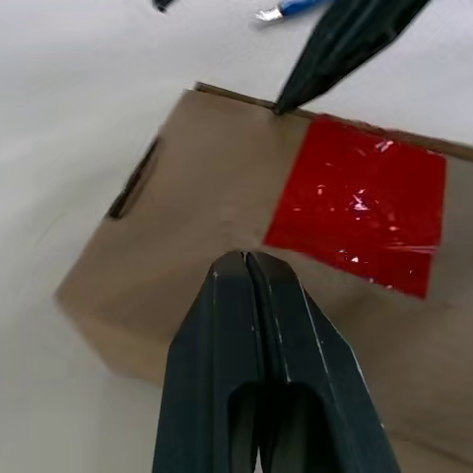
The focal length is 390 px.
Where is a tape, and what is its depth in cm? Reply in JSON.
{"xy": [359, 202], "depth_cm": 11.1}
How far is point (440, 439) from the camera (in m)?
0.077
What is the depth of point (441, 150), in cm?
11.6
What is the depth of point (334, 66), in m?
0.127
